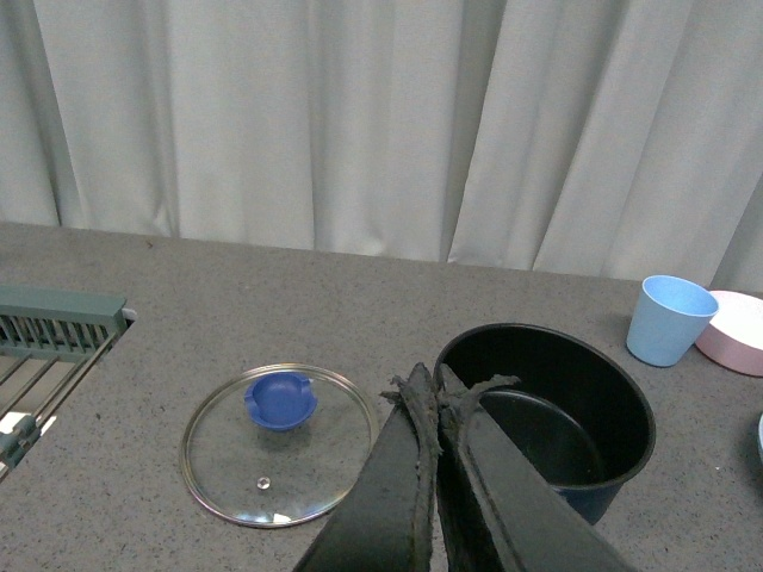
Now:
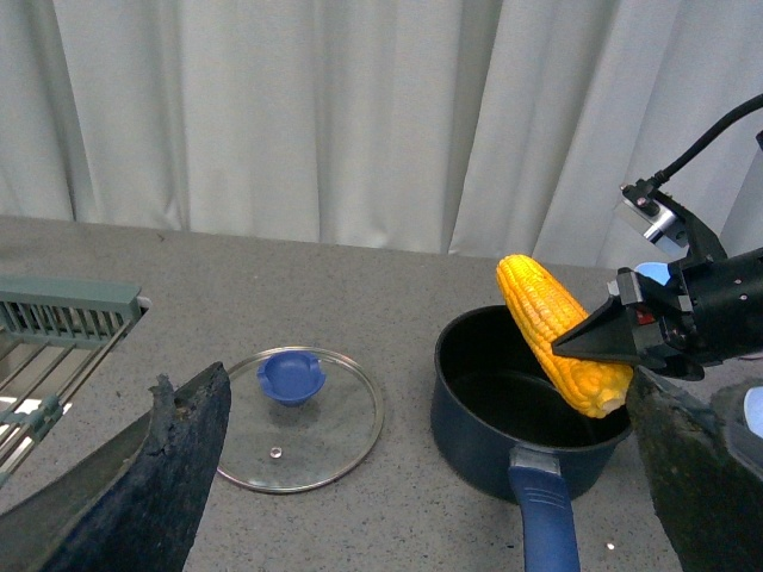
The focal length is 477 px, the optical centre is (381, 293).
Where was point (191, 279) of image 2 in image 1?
[179, 289]
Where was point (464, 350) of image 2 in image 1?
[464, 371]
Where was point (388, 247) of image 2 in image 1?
[385, 255]
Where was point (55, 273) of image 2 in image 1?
[37, 282]
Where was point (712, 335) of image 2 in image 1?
moved
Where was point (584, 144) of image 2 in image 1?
[590, 151]
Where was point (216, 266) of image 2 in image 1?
[206, 275]
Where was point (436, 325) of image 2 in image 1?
[435, 340]
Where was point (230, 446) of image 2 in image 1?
[216, 474]
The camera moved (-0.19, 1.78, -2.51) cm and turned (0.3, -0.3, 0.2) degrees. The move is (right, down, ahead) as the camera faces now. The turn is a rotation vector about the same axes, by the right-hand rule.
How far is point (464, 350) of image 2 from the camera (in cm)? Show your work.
In image 1: (464, 371)
Lens distortion: small
Without the rotation = (464, 371) rotated by (-0.3, 0.3, -0.2) degrees = (467, 373)
Shift in y = 373 − 350 = 23 px
Pixels from centre = 373 − 293 = 80 px
Depth = (focal length × move down − pixels from centre × move ahead) ÷ shift = (477 × 1.78 − 80 × (-2.51)) ÷ 23 = (849.06 − (-200.8)) ÷ 23 = 1049.86 ÷ 23 = 45.6 cm
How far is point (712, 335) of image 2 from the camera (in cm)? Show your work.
In image 1: it moved, so can't triangulate
Depth ≈ 26.5 cm
